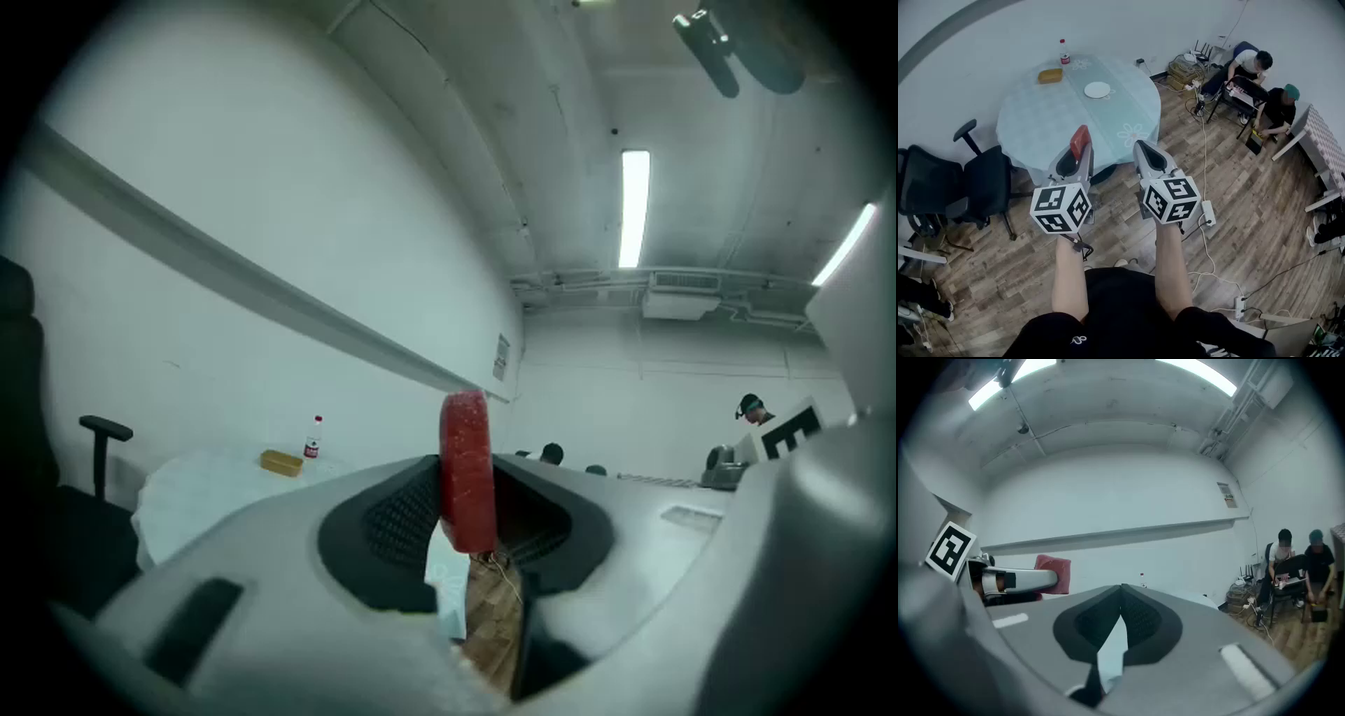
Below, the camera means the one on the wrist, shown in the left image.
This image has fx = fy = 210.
**Range to pixel (497, 273)? Tell me briefly.**
About 2.53 metres.

**Range to the meat at (466, 467)? Tell me briefly.**
About 0.09 metres.

**Range to pixel (448, 355)? Tell me briefly.**
About 1.78 metres.

**Range to pixel (438, 381)? Tell me briefly.**
About 1.94 metres.

**Range to pixel (421, 269)? Tell me briefly.**
About 1.48 metres.

**Range to pixel (586, 362)? Tell me briefly.**
About 2.76 metres.

